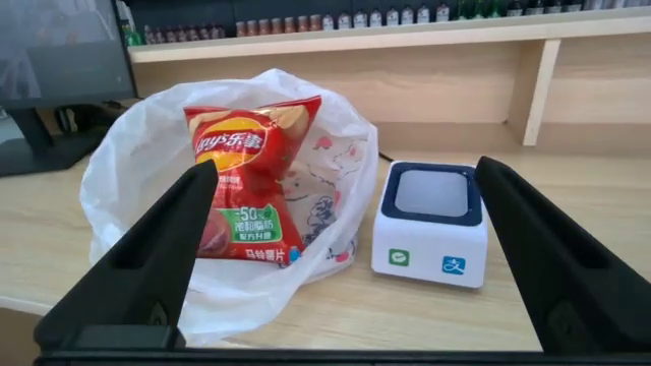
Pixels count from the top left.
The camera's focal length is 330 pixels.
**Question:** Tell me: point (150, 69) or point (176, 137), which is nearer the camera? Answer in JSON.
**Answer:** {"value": "point (176, 137)"}

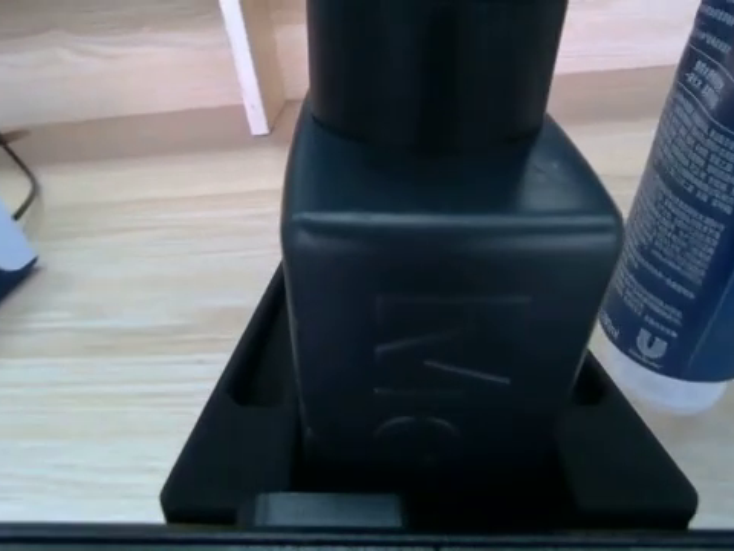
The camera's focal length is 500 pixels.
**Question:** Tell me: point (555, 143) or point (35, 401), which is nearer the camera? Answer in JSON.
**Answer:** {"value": "point (555, 143)"}

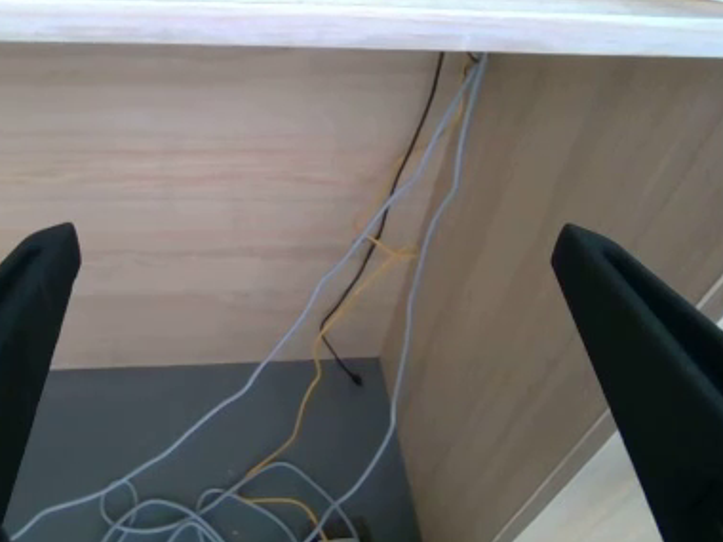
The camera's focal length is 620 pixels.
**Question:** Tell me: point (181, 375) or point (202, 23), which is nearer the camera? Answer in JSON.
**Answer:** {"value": "point (202, 23)"}

